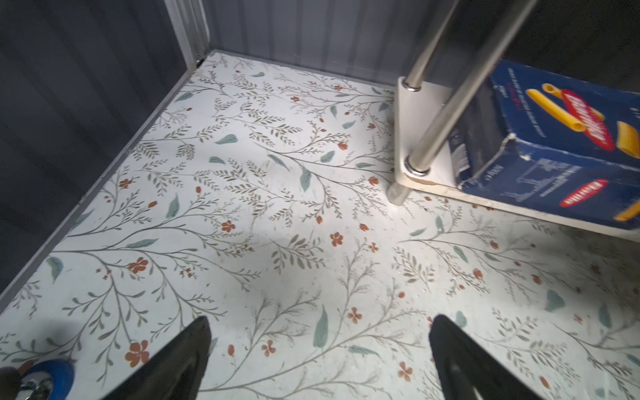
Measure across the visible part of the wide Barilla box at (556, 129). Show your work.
Actual size ≈ 15.1 cm
Endpoints: (537, 210), (569, 78)
Size in pixels = √((569 − 537)² + (210 − 78)²) = 136 px
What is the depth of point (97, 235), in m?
0.24
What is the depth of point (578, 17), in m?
0.37
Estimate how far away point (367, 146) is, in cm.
36.0
